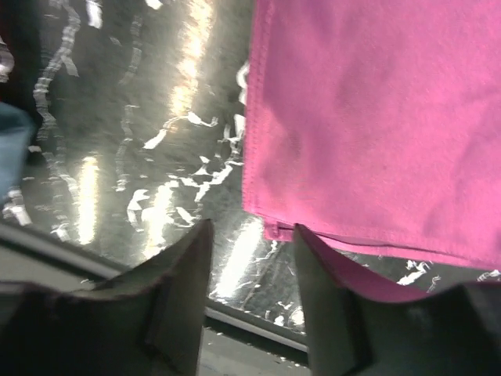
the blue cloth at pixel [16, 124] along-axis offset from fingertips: 6.8 cm
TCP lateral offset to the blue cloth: left: 14.1 cm
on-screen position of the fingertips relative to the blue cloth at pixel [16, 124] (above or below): below
